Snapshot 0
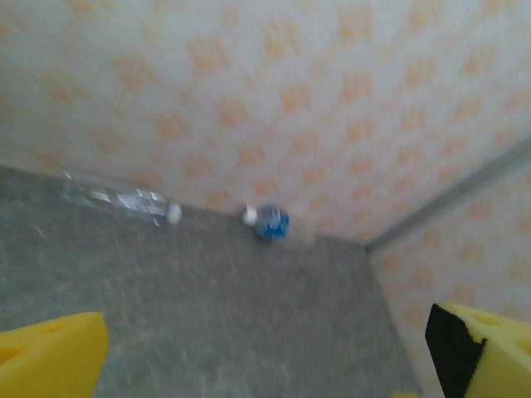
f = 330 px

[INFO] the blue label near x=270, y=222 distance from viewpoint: 25.3 in
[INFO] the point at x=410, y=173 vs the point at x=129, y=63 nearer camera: The point at x=129, y=63
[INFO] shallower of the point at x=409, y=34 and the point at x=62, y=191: The point at x=409, y=34
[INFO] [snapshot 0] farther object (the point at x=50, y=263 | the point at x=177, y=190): The point at x=177, y=190
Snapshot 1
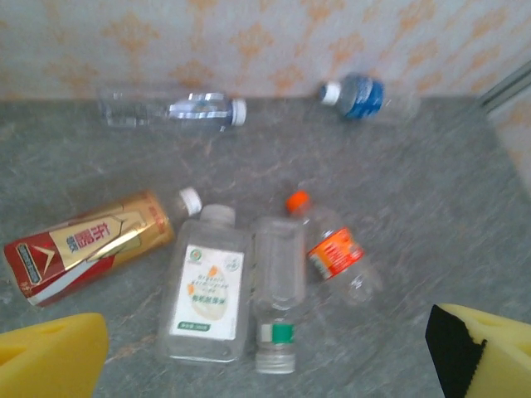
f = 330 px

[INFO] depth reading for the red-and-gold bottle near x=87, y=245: 11.7 in
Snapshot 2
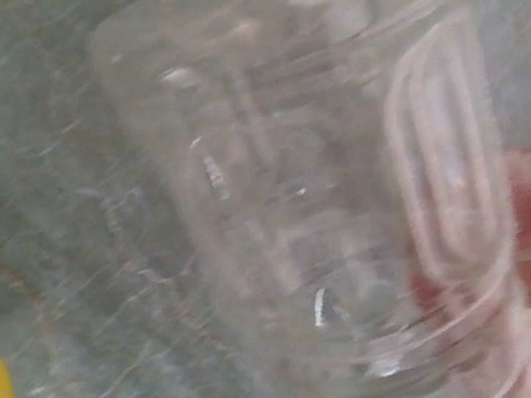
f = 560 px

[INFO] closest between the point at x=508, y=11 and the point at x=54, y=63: The point at x=54, y=63
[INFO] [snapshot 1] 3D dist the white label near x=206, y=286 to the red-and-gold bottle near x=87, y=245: 4.6 in
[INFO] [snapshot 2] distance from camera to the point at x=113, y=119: 4.7 in
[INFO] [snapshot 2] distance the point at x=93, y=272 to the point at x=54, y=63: 1.7 in
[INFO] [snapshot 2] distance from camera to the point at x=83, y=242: 4.7 in
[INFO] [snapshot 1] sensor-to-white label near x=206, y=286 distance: 12.9 in
